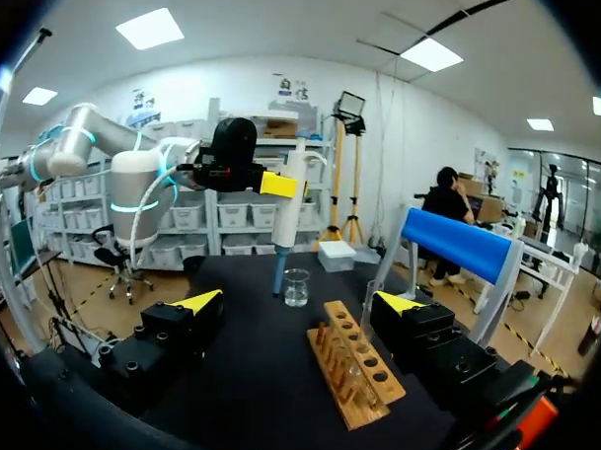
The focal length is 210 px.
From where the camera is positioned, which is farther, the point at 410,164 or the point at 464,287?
the point at 410,164

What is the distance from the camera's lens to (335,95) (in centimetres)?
224.0

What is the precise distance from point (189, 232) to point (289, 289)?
1692 millimetres

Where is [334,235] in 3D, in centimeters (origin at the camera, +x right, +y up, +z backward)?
(32.3, -10.0, -199.4)

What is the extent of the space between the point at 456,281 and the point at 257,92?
10.171 feet

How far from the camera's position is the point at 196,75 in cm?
186.2

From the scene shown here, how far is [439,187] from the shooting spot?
153.1cm

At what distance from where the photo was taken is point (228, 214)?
73.71 inches

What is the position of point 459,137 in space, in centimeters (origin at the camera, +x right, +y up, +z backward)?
(289.8, 156.5, -271.8)

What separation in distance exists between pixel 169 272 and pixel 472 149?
5319 millimetres

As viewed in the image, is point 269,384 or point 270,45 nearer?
point 269,384

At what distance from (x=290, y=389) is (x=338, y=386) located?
0.081 m

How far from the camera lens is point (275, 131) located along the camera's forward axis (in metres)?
1.990

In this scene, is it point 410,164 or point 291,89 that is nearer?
point 291,89

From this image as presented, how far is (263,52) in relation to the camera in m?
1.894

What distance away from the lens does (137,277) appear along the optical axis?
1752mm

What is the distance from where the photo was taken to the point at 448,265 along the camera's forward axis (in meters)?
1.718
